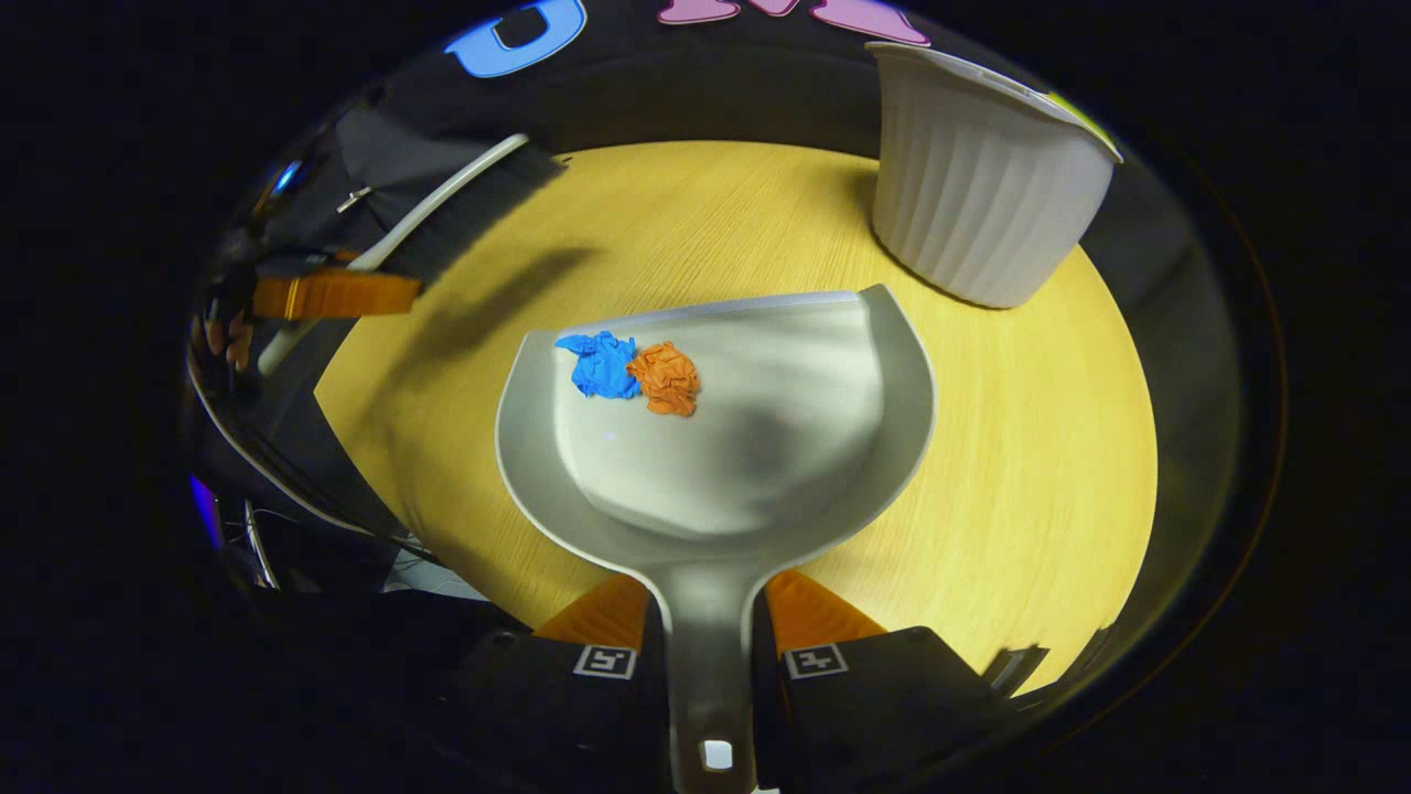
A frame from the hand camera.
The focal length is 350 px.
If the blue scrap seen at (604, 354) marks the destination, how far should the orange scrap seen at (664, 371) travel left/right, up/down and forward/back as the camera sees it? Answer in mm.
Left by 33 millimetres, up by 11 millimetres, forward by 9 millimetres
Looking at the picture, is the dustpan seen at (698, 500) down or up from the orange scrap seen at (664, 371)? Just say which.
Down
Is the 60 millimetres opening of the gripper wide enough for the orange scrap seen at (664, 371)?
Yes
